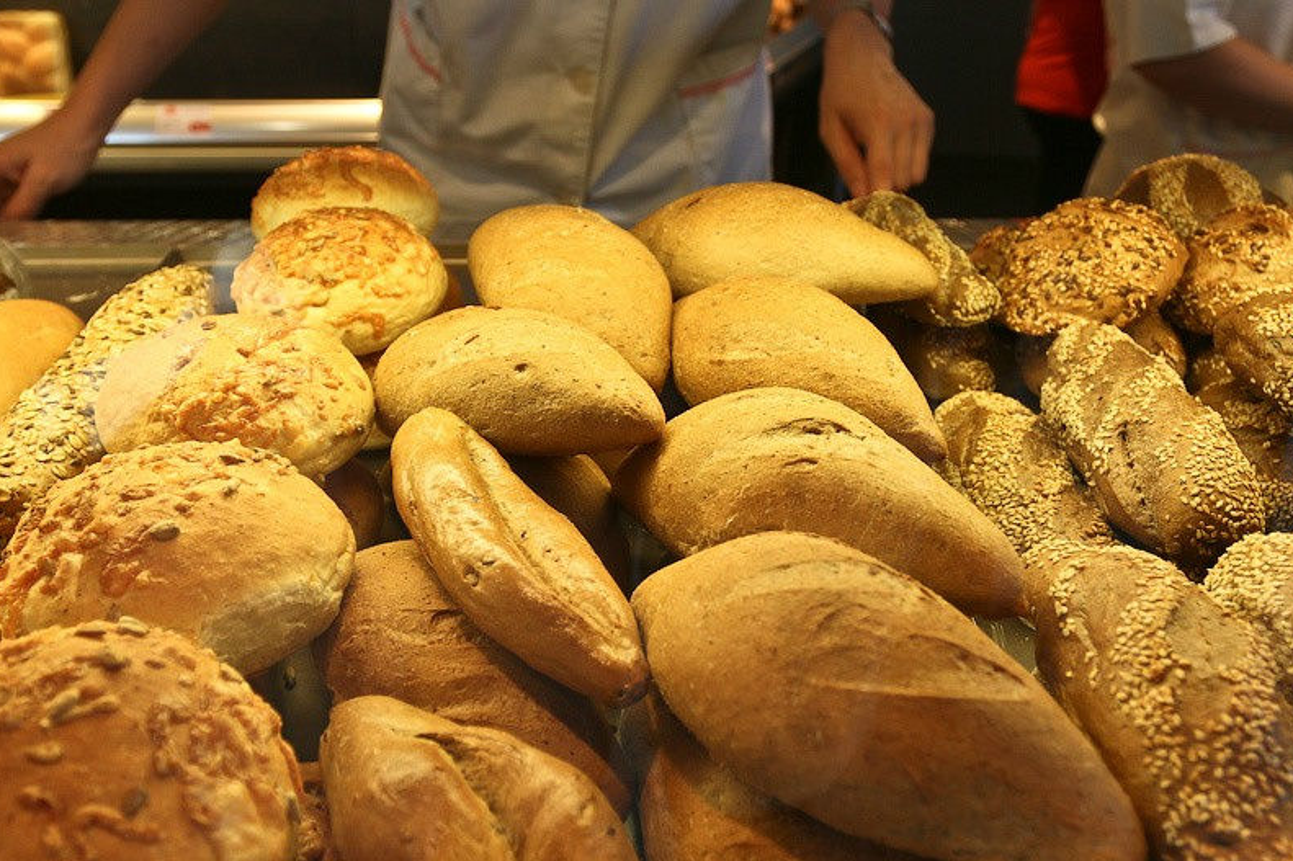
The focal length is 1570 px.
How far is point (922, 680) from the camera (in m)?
0.406
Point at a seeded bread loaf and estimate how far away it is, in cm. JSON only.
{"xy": [71, 396], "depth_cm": 59.3}
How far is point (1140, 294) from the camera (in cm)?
67.1
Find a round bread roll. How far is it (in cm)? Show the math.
Pixel: (182, 553)
Endpoints: (5, 549), (352, 553)
Span in the image = √((352 − 5)² + (553 − 549)²) = 347 px
Real span ≈ 10.1 cm
Depth = focal length × real span ÷ span in the image = 1570 × 10.1 ÷ 347 = 45.7 cm
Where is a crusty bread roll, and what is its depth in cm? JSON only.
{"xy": [883, 714], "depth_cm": 40.3}
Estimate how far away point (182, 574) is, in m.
0.442
